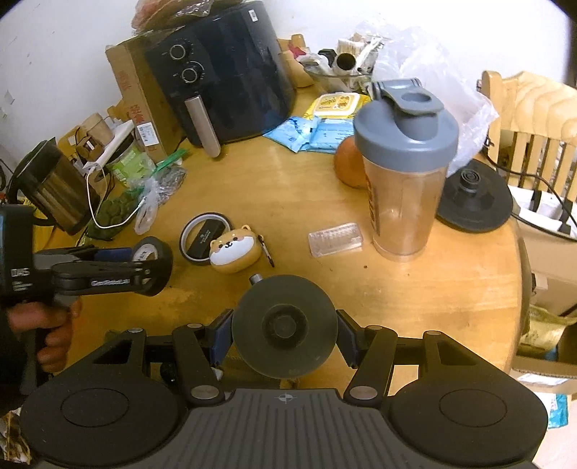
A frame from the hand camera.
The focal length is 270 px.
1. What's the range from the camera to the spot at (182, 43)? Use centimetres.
Around 34.7 cm.
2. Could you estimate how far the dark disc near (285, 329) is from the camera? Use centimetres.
It's about 12.8 cm away.
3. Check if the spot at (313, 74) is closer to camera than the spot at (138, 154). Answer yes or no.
yes
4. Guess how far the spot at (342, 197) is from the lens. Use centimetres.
The depth is 38.9 cm.
